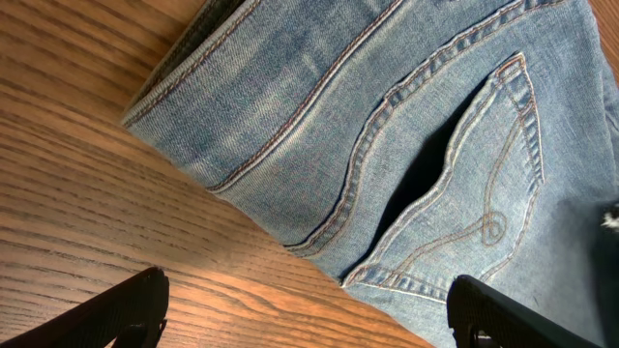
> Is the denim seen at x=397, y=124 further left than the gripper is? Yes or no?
no
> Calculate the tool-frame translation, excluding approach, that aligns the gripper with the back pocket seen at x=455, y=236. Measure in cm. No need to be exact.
8cm right, 4cm down
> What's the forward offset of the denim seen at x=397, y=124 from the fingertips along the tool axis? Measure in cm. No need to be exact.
7cm
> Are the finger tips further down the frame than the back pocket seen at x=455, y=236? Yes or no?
yes
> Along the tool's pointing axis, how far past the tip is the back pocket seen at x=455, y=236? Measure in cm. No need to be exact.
8cm
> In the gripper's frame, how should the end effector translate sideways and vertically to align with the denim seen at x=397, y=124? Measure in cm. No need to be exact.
4cm right, 3cm up
